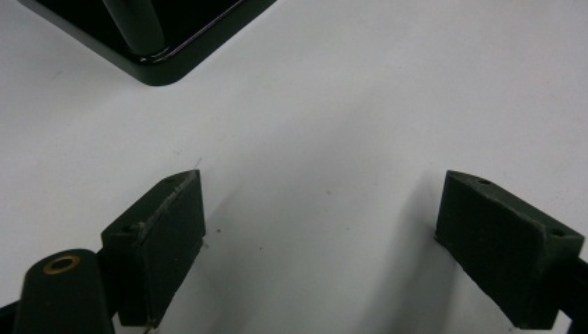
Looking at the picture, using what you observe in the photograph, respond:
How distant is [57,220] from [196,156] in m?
0.053

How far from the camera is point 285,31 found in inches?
5.98

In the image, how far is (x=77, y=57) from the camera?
143 mm

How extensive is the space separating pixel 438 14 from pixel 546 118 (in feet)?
0.246

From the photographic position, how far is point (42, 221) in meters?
0.106

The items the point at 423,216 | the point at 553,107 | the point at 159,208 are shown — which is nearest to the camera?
the point at 159,208

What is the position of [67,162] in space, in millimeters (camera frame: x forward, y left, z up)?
(117, 89, 2)

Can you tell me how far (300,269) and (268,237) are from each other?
0.015 m

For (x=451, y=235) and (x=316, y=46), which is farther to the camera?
(x=316, y=46)

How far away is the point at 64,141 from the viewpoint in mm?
121

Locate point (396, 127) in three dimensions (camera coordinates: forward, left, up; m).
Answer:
(0.125, -0.043, 0.016)

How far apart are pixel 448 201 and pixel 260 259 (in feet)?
0.198

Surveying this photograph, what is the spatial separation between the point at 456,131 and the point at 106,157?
0.466 feet

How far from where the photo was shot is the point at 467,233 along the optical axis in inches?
3.02

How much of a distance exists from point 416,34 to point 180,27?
0.114m

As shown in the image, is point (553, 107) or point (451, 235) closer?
point (451, 235)

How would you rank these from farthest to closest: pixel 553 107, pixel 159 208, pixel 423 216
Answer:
pixel 553 107 > pixel 423 216 > pixel 159 208

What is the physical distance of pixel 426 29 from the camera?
153 millimetres

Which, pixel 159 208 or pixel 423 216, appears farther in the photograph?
pixel 423 216

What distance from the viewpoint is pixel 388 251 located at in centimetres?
10.2

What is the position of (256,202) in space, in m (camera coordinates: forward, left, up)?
(0.110, 0.014, -0.013)

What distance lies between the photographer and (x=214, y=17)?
0.452 feet

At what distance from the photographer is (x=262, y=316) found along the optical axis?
92 mm
